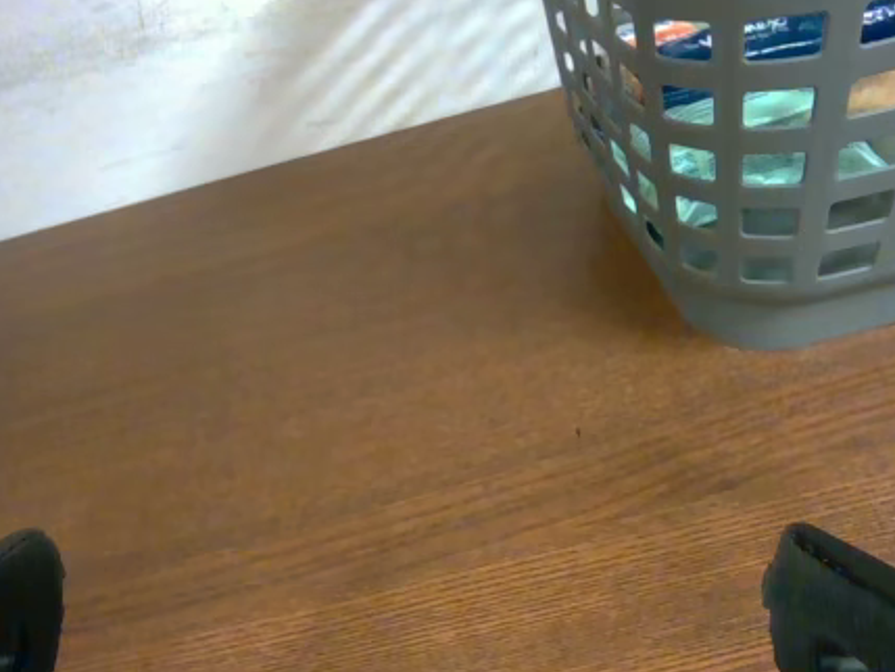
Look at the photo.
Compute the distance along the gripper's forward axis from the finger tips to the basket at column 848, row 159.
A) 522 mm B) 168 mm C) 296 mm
B
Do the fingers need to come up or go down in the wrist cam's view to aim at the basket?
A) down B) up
B
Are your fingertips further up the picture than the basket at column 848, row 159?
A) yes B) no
B
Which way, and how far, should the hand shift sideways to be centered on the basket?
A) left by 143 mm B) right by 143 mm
B
